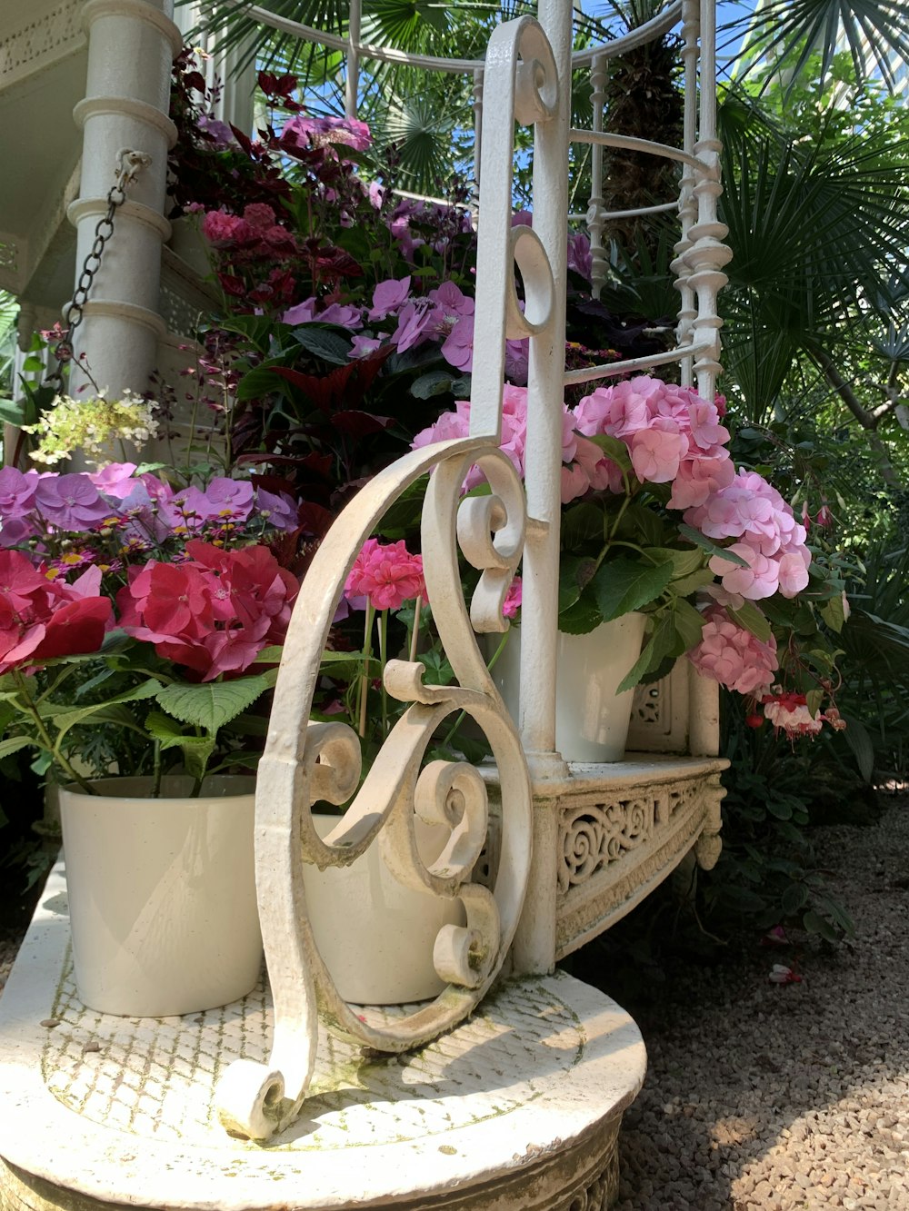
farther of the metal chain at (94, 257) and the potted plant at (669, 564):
the metal chain
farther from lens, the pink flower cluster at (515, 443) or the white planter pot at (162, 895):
the pink flower cluster
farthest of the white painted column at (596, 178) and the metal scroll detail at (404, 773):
the white painted column
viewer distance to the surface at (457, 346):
1.49 m
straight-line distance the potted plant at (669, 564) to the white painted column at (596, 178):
1.09 m
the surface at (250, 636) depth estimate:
1.08 m
